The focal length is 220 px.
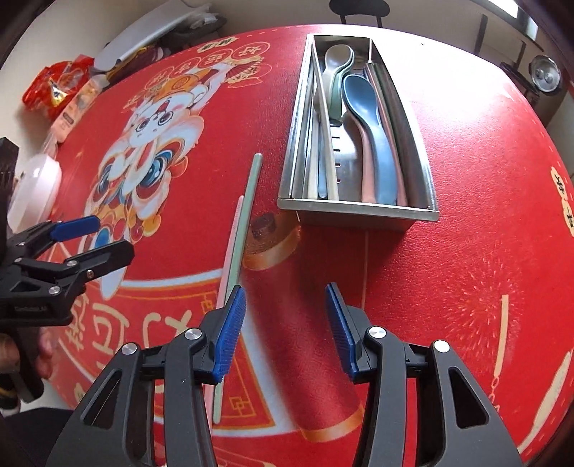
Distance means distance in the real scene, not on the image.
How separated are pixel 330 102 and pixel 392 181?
0.339ft

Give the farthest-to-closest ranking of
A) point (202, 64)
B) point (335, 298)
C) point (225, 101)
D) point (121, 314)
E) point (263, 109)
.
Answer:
point (202, 64)
point (225, 101)
point (263, 109)
point (121, 314)
point (335, 298)

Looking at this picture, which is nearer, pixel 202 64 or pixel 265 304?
pixel 265 304

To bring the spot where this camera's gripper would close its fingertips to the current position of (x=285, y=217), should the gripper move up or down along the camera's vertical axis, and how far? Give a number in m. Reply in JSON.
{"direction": "up", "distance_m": 0.053}

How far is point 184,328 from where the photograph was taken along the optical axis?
0.15 meters

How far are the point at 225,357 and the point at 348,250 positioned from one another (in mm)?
108

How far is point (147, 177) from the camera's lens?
0.709 feet

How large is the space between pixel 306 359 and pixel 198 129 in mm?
255

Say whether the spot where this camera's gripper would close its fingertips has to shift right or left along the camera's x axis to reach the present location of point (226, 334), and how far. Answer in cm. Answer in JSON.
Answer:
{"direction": "left", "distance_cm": 2.4}

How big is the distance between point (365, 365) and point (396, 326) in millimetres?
80

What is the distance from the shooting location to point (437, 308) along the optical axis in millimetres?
124

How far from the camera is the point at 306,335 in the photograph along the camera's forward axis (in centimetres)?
13.7

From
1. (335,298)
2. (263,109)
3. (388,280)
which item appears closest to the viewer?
(335,298)

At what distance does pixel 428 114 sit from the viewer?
7.01 inches

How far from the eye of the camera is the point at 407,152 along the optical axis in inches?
5.64

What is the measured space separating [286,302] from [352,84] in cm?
20.8

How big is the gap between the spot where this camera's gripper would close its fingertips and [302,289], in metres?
0.02

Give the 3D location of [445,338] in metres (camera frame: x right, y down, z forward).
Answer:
(0.115, 0.071, 0.115)

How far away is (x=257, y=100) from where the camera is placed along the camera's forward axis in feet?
0.73

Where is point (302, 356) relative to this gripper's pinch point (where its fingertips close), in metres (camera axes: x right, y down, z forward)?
(0.012, 0.042, 0.003)

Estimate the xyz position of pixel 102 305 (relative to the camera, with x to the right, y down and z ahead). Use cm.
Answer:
(-19.8, 7.3, 17.4)

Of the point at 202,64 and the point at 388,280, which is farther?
the point at 202,64

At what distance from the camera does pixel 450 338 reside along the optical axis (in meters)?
0.11

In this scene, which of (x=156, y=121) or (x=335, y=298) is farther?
(x=156, y=121)

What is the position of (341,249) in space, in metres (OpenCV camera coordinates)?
(0.041, 0.008, 0.151)

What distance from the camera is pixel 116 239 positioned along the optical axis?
197 mm

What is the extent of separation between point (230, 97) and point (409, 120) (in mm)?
214
